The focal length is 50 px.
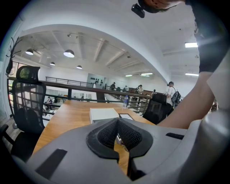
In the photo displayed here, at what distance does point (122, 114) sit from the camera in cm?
65.7

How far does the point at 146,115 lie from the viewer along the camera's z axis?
106.1cm

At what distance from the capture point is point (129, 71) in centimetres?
588.9

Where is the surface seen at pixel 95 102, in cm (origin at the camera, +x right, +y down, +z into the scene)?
(-34.9, 19.0, 87.4)

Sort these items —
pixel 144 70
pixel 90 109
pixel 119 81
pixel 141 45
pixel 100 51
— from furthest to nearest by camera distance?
pixel 119 81 > pixel 144 70 > pixel 100 51 > pixel 141 45 > pixel 90 109

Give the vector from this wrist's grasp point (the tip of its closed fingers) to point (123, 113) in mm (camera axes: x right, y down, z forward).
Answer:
(90, 252, 620)

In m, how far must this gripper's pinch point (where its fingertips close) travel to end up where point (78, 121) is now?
0.455

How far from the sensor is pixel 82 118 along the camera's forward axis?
1.382 feet

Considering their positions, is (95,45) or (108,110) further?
(95,45)

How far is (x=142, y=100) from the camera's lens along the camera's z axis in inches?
103.64

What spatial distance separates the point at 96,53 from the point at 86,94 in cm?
440.2

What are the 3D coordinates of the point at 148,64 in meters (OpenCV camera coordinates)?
(1.192, -1.014, 1.699)

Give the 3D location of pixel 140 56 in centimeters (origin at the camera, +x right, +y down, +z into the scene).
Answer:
(73.5, -108.1, 140.2)

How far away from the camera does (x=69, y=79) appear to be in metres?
4.668

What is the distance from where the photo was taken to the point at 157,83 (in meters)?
4.541

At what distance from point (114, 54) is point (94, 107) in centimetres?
468.3

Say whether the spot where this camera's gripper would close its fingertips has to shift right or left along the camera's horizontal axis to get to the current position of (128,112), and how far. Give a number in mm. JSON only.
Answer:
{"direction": "right", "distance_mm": 175}

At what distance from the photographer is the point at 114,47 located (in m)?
3.192

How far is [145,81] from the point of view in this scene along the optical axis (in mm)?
5375

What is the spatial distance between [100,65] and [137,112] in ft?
20.161

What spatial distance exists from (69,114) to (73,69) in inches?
252.31

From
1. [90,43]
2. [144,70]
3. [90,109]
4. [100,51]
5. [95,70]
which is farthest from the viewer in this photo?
[95,70]

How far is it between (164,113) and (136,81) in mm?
5696

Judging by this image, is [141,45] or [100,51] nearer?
[141,45]

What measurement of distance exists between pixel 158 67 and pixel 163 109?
7.257 feet

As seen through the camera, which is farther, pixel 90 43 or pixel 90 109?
pixel 90 43

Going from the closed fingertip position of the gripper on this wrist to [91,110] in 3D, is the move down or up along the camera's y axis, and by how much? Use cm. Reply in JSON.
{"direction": "down", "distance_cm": 12.2}
